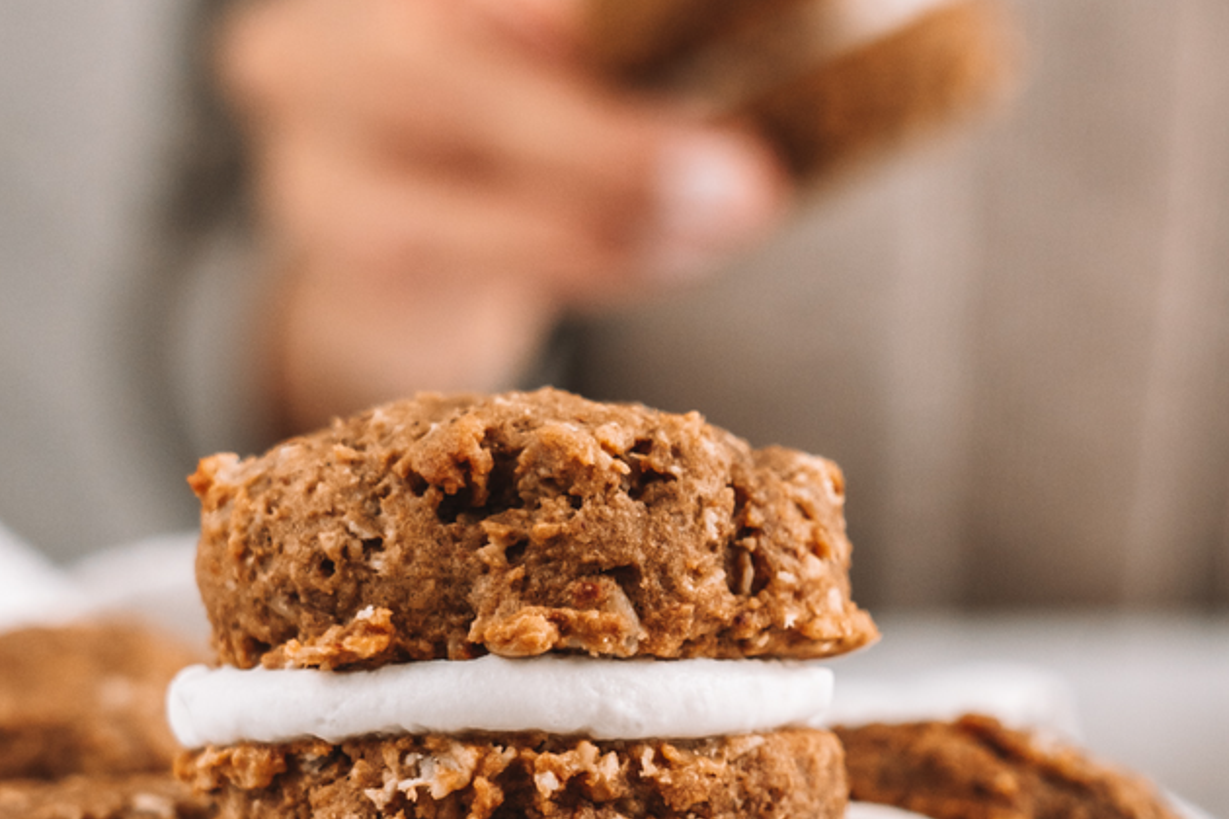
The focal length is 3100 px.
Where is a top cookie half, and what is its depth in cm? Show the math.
Pixel: (521, 541)
Edges: (203, 541), (845, 541)
Apparent span = 845 − 203 = 642 px
Actual span ≈ 5.8 cm
Distance from the camera = focal length × actual span / apparent span = 3100 × 5.8 / 642 = 28.0 cm
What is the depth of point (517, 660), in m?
0.278
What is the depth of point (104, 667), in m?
0.375
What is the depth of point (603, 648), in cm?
27.7
